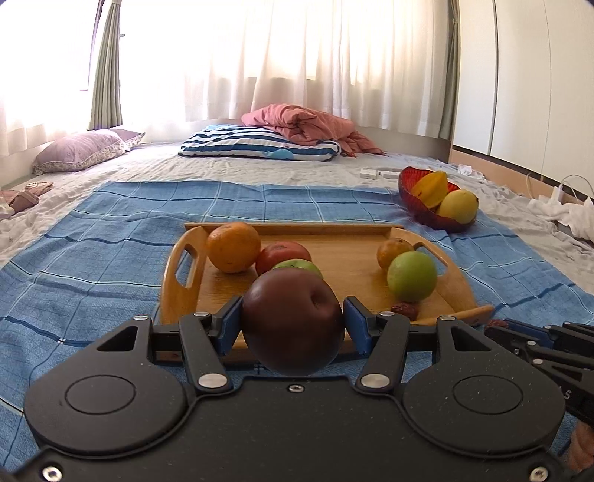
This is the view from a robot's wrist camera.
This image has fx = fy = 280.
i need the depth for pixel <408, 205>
About 600 millimeters.
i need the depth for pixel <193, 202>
About 565 millimeters.
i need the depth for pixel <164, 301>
About 240 millimeters.
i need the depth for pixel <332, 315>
About 130 millimeters.
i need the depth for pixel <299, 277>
About 137 millimeters.
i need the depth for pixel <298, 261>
About 275 millimeters.
